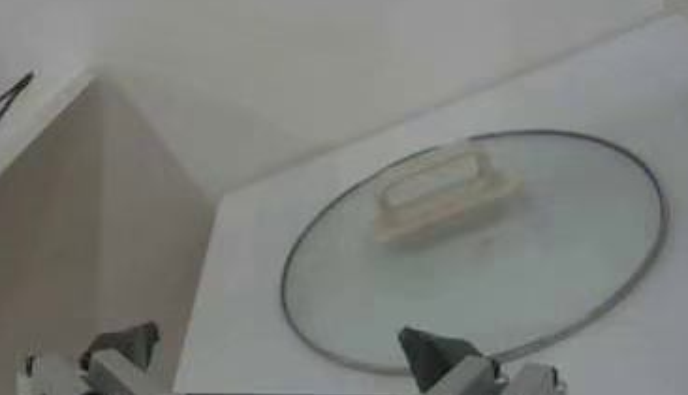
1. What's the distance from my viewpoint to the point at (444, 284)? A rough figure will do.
Estimated at 435 mm.
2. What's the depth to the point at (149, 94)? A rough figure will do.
About 666 mm.
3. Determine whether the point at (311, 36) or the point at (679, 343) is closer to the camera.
The point at (679, 343) is the nearer one.
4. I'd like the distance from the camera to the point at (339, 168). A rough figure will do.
The depth is 659 mm.
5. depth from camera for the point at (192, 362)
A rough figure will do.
Around 465 mm.
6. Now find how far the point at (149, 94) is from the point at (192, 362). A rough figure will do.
About 329 mm apart.
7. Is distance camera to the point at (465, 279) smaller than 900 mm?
Yes
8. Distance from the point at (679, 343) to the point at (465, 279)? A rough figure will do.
Roughly 130 mm in a straight line.
